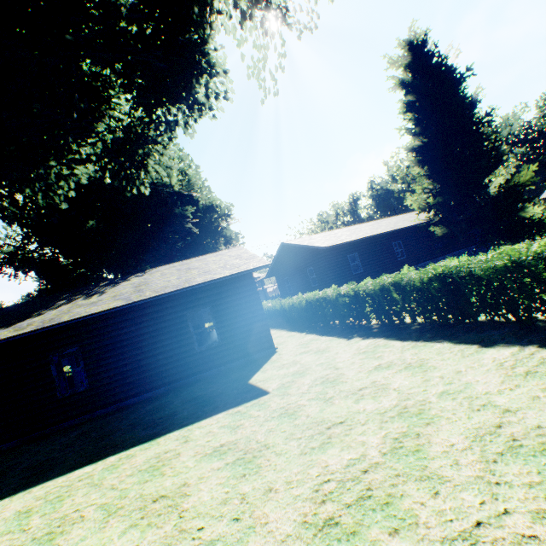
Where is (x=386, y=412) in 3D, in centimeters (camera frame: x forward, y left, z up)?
(451, -188, -230)

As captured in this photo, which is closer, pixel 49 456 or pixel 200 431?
pixel 200 431

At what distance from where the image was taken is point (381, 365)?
6586 millimetres

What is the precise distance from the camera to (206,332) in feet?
68.0

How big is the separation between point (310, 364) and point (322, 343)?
7.96ft

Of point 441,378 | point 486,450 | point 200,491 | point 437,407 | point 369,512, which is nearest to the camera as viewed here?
point 369,512

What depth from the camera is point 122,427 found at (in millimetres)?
7918

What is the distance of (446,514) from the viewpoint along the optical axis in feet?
8.29

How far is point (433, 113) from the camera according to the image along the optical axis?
70.9 feet

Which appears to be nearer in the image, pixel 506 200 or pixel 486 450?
pixel 486 450

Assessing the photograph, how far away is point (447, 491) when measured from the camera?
9.04 feet

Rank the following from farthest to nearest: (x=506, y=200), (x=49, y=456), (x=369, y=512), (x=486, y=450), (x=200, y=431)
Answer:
(x=506, y=200) → (x=49, y=456) → (x=200, y=431) → (x=486, y=450) → (x=369, y=512)

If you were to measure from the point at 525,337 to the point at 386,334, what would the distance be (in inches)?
149

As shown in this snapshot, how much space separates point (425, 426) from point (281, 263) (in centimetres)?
2422

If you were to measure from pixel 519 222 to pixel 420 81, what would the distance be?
14.2 metres

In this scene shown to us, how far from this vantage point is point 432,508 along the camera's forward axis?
2633 mm

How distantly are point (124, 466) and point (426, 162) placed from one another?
90.2 ft

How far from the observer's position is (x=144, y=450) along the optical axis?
5.95 m

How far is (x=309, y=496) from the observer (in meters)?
3.24

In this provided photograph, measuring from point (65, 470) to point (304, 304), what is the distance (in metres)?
11.7

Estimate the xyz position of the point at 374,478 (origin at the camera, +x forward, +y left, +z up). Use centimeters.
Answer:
(321, -120, -242)

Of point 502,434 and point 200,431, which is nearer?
point 502,434

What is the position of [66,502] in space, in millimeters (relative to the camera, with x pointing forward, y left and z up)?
(4793, 3617, -4022)
